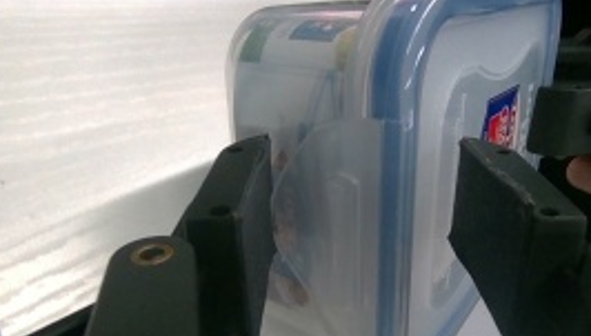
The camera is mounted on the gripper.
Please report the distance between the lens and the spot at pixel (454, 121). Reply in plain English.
It's about 119 mm away.
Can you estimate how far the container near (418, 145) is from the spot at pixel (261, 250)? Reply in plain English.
Around 38 mm.
